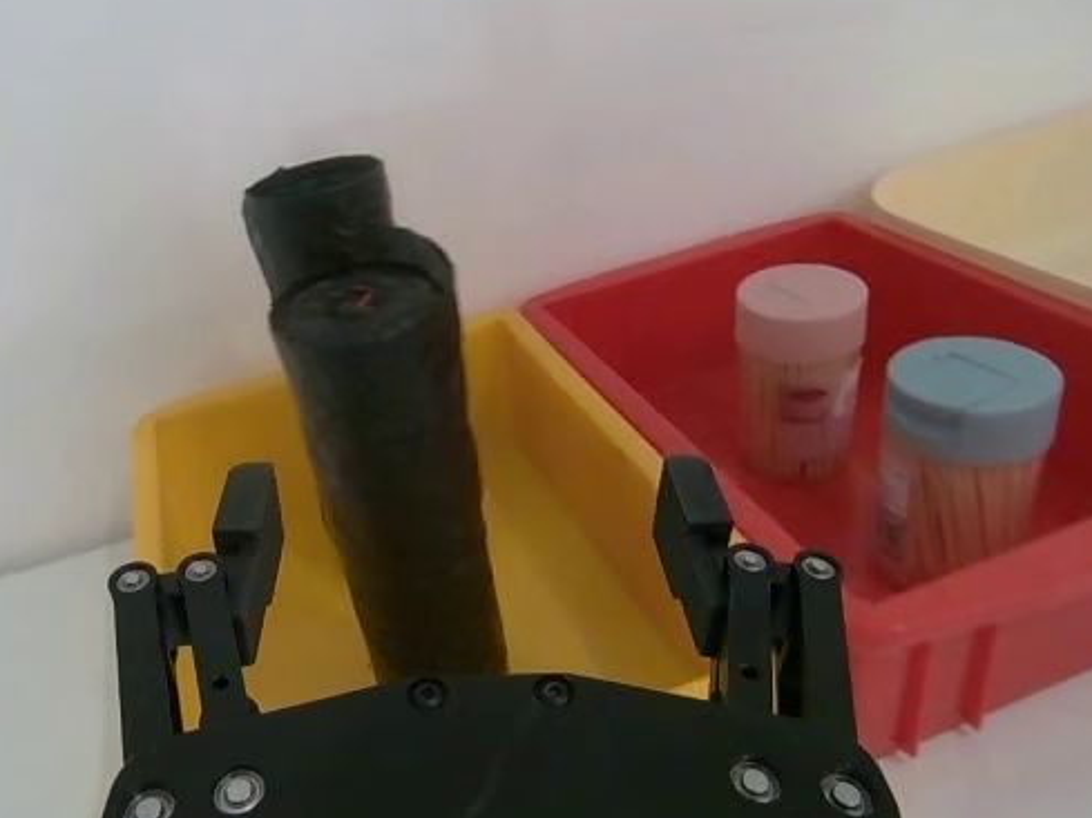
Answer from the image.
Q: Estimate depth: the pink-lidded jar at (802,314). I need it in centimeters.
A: Somewhere near 34.8 cm.
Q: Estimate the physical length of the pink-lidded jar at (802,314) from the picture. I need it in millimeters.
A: It measures roughly 94 mm.
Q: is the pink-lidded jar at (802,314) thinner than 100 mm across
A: Yes
